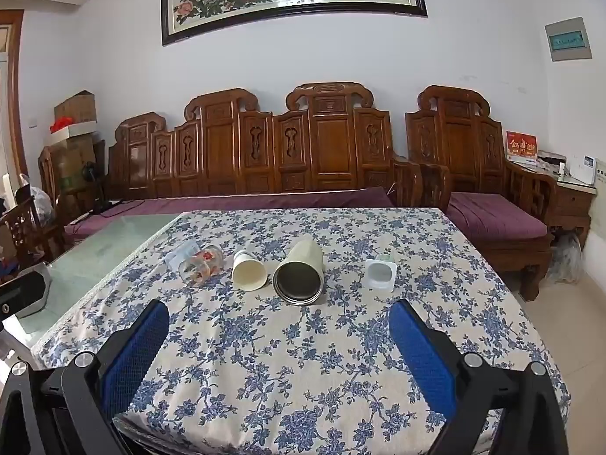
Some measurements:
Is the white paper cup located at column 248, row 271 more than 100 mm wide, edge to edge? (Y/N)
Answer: N
